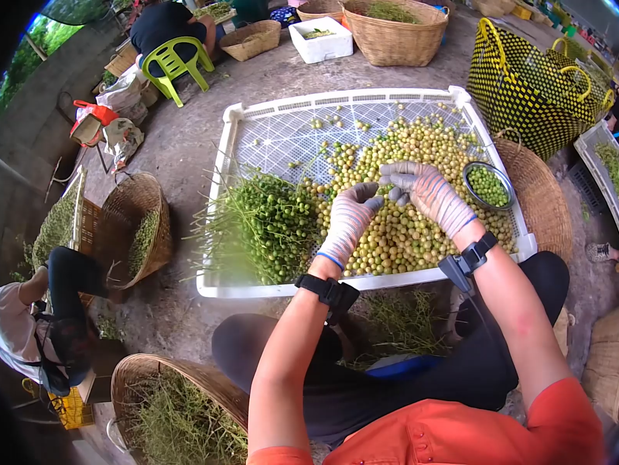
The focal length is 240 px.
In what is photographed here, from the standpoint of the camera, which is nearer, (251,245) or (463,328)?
(251,245)

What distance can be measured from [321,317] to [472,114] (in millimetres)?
747

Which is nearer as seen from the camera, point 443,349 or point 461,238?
point 461,238

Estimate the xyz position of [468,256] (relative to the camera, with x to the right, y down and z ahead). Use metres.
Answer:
(0.234, 0.036, 0.294)

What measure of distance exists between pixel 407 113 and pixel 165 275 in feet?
3.664

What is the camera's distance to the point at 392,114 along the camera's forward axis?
63.7 centimetres

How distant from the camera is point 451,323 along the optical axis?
0.585 meters

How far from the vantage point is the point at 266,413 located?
8.25 inches

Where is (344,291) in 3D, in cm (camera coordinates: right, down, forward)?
(5.2, 9.1, 35.4)

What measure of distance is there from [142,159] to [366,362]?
1.668 meters

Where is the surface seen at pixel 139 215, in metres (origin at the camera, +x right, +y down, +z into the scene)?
(-0.880, -0.087, 0.998)

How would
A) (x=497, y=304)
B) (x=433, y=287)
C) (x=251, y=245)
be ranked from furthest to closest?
(x=433, y=287), (x=251, y=245), (x=497, y=304)

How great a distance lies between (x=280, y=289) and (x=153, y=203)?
0.969 m

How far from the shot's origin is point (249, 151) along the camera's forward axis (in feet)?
2.188

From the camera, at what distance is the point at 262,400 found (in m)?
0.225

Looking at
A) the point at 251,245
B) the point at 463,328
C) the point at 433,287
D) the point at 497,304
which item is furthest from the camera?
the point at 433,287

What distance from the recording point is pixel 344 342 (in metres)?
0.621

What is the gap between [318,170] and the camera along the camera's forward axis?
60.6cm

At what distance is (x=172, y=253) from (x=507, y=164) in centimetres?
146.4

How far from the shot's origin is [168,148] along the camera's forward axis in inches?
48.32

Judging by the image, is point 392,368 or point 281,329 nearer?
point 281,329

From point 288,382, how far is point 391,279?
0.287 metres

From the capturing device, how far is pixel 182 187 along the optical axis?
1057mm
